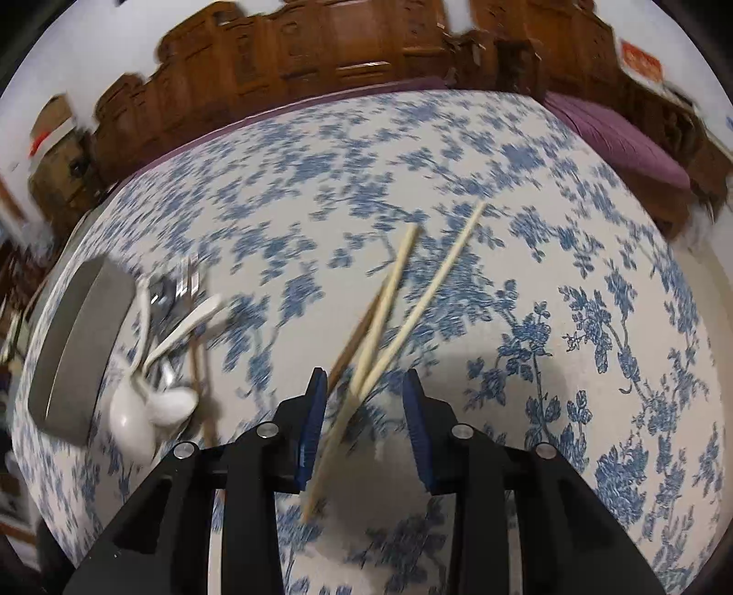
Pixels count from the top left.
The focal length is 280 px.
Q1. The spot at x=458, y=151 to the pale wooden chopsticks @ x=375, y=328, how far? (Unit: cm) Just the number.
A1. 22.2

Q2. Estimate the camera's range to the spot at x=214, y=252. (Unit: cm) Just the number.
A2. 23.4

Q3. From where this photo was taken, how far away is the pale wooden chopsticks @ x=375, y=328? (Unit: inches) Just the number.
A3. 6.3

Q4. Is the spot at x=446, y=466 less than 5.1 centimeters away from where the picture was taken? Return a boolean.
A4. false

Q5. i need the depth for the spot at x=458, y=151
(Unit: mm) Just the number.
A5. 254

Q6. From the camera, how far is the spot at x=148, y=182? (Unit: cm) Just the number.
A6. 46.7

